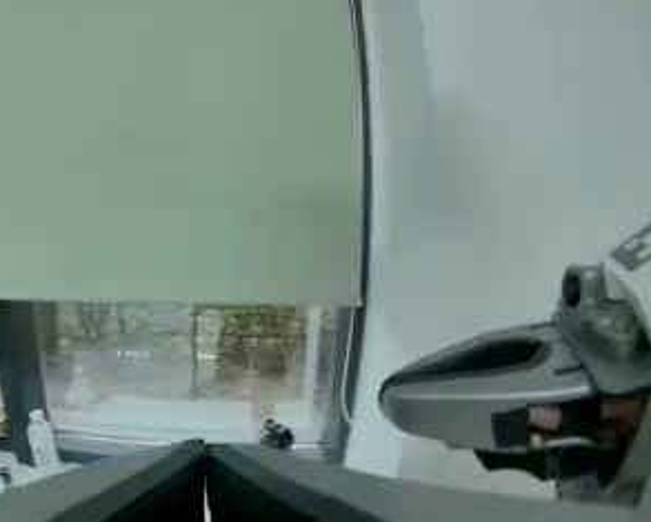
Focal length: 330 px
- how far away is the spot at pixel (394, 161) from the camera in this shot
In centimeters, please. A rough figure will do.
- Close to 75 centimetres.
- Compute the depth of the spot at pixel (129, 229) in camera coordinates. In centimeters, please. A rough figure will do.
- 65 centimetres from the camera.
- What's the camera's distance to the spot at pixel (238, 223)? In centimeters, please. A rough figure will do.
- That's 72 centimetres.
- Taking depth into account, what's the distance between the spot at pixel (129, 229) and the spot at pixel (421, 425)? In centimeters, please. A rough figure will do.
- 70 centimetres
